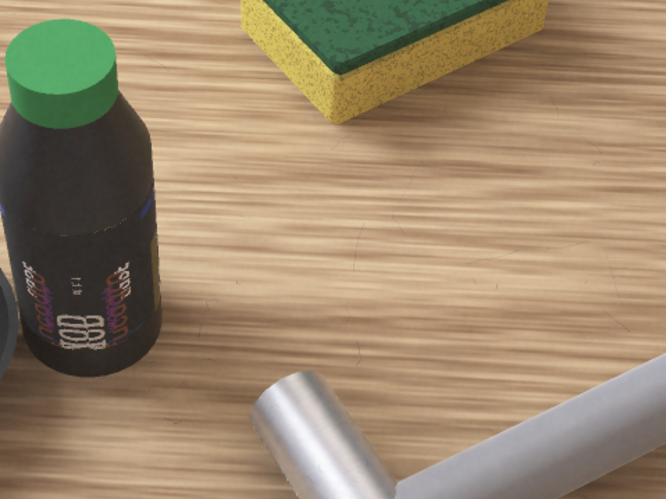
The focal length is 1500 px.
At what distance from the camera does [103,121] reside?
1.355 feet

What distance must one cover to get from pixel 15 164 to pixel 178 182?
12.5 centimetres

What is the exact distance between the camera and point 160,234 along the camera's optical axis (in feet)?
1.714

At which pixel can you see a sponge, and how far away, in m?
(390, 9), 0.556 m

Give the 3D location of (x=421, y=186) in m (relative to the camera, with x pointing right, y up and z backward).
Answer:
(0.032, 0.023, -0.543)

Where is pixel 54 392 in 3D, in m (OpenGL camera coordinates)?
(-0.089, -0.046, -0.477)

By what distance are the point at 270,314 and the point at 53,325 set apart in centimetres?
7.7

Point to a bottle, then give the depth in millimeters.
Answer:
(77, 203), 419 millimeters

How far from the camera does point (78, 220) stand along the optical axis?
0.423 m

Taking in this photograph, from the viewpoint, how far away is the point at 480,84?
1.899 feet

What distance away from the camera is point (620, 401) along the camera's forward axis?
0.456 metres

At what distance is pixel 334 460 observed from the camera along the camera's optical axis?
0.436 meters

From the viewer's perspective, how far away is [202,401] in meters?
0.478

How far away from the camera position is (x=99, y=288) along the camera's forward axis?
0.448m
